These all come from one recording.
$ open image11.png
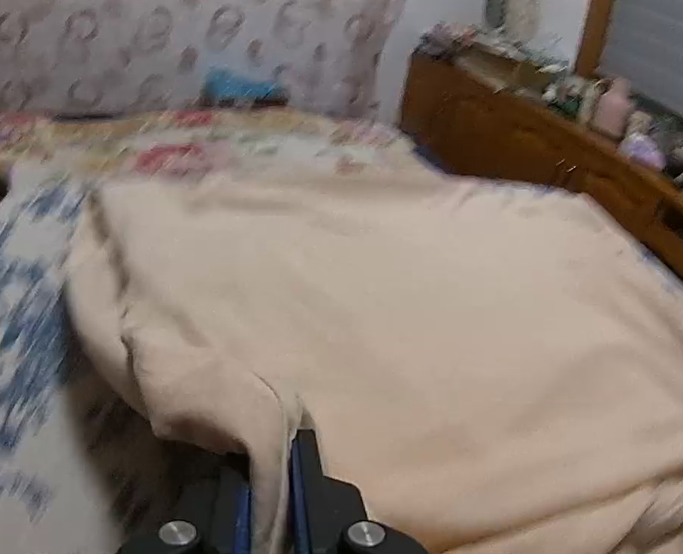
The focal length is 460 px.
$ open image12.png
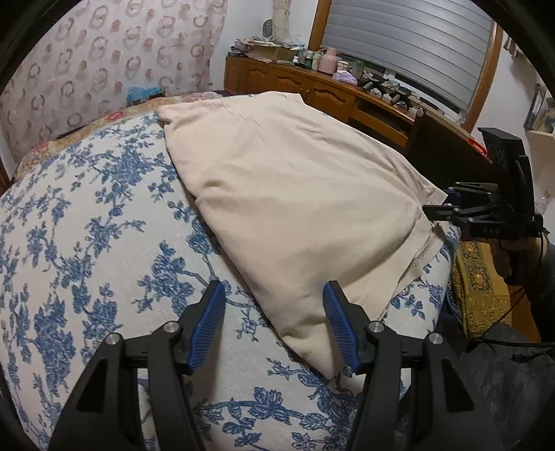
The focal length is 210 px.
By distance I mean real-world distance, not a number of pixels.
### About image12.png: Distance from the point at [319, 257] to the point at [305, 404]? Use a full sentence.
Measured in 3D, the distance from the point at [305, 404] to the point at [319, 257] is 8.9 centimeters.

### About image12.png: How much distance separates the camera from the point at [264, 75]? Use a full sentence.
Seen from the camera, the point at [264, 75] lies at a depth of 142.8 centimeters.

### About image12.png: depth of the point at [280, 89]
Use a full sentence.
Relative to the camera, the point at [280, 89] sits at a depth of 138.6 centimeters.

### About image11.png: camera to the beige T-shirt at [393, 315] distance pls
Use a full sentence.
In camera coordinates, the beige T-shirt at [393, 315] has a depth of 26.6 centimeters.

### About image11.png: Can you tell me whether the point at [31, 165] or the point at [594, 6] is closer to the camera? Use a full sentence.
Checking the point at [31, 165] against the point at [594, 6], the one with less depth is the point at [31, 165].

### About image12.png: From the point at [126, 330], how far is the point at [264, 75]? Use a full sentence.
A string stretched from the point at [126, 330] to the point at [264, 75] would measure 189.3 centimeters.

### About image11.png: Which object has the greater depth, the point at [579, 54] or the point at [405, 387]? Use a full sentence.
Between the point at [579, 54] and the point at [405, 387], the object deeper in the scene is the point at [579, 54].

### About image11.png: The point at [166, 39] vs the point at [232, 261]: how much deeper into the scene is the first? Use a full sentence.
Along the optical axis, the point at [166, 39] is offset behind the point at [232, 261] by 142.1 centimeters.

